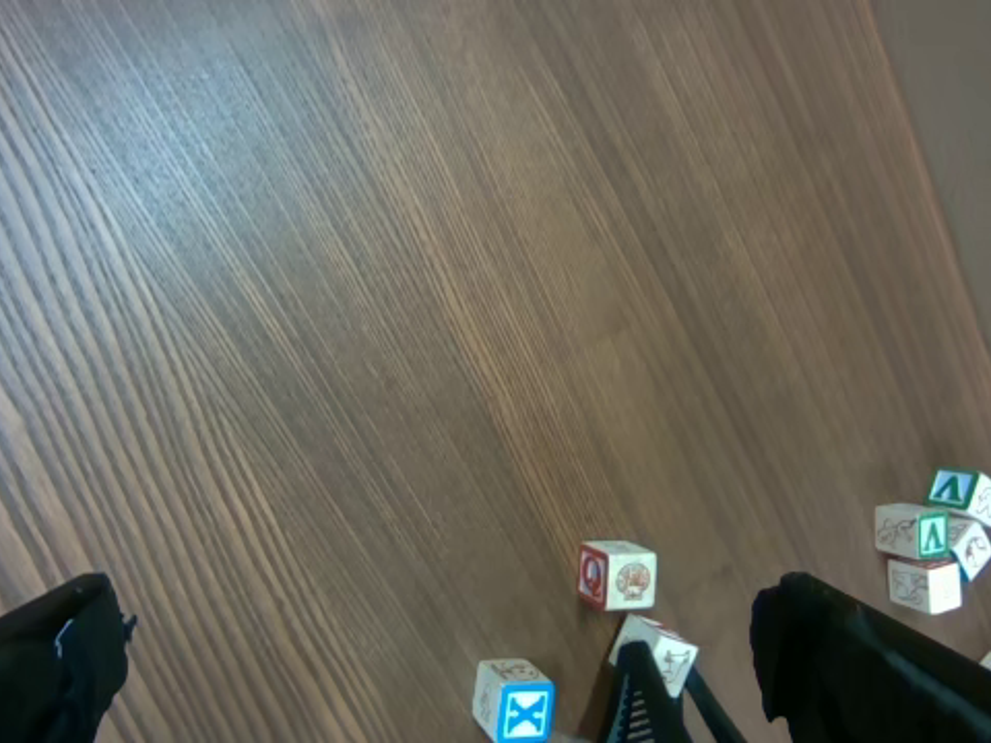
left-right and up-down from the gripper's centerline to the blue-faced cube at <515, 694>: Right 3 cm, then down 21 cm
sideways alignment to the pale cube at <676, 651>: Right 12 cm
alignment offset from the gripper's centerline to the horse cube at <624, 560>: Right 9 cm, then down 17 cm
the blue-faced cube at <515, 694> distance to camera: 33 cm
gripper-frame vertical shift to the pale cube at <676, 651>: Down 22 cm
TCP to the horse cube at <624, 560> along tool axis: 20 cm
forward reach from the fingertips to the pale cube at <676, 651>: 18 cm
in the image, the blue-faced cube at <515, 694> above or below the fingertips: Below
